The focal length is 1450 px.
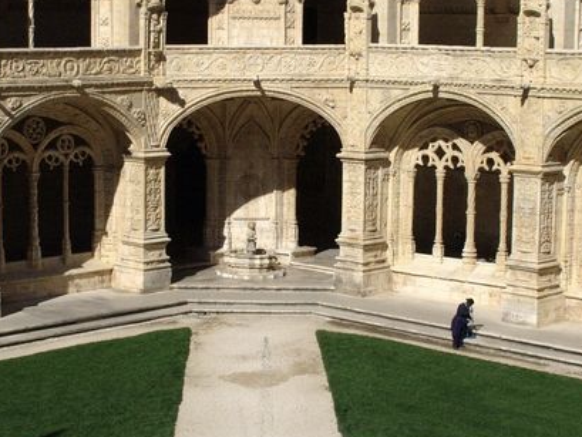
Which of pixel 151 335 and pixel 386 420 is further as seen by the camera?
pixel 151 335

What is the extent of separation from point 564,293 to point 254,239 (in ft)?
26.3

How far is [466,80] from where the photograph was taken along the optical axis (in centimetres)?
3070

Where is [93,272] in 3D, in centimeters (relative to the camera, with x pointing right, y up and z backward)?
(-446, -122, -3257)

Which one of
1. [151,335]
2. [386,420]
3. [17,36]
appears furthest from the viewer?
[17,36]

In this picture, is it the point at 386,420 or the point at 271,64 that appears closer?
the point at 386,420

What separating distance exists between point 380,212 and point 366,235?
803 mm

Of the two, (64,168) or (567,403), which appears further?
(64,168)

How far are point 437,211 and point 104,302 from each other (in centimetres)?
754

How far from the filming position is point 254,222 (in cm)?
3552

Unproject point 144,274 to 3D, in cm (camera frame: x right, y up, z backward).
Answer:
(-327, -124, -3225)

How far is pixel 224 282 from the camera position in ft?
108

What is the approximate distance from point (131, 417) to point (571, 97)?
37.5 feet

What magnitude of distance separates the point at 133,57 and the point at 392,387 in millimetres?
10330

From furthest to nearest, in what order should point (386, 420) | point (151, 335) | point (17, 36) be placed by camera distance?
1. point (17, 36)
2. point (151, 335)
3. point (386, 420)

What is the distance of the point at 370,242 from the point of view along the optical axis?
3258 cm

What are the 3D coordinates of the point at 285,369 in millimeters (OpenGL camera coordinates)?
(-110, -2846, -27315)

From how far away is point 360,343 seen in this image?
95.3 ft

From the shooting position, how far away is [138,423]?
23.5 metres

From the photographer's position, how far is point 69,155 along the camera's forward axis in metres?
32.5

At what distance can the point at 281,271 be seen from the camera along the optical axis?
3391 centimetres

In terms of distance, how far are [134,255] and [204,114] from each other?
4.52 metres

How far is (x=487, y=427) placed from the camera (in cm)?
2362
